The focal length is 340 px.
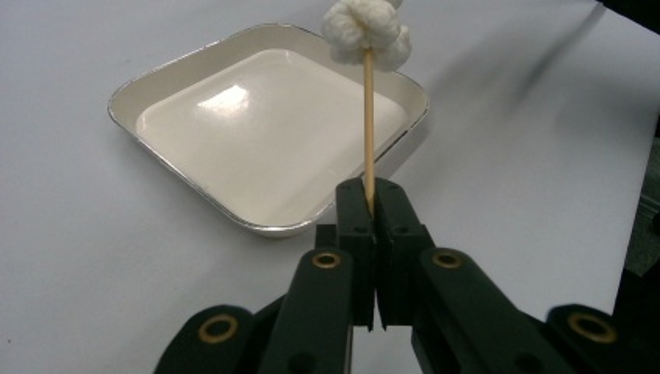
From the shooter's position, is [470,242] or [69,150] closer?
[470,242]

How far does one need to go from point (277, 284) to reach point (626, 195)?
0.20 meters

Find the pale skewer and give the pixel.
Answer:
(368, 123)

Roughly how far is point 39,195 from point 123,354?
0.10 meters

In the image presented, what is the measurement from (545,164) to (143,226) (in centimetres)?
23.0

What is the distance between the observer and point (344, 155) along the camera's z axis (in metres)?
0.20

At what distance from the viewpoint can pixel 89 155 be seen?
187 millimetres

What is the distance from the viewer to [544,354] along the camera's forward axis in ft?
0.15

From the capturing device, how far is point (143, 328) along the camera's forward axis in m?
0.13

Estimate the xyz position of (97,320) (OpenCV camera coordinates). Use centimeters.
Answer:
(-9.1, 5.3, 13.2)

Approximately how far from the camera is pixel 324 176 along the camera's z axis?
0.610 feet

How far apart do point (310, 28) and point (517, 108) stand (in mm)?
184

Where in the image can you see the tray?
(265, 226)

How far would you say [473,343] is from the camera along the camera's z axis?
0.05m

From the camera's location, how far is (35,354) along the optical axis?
12.3 centimetres

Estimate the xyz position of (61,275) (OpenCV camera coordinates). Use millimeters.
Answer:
(-114, 38, 142)

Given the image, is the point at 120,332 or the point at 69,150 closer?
the point at 120,332

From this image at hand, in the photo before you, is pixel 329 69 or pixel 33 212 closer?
pixel 33 212

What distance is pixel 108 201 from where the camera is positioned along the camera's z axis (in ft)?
0.55
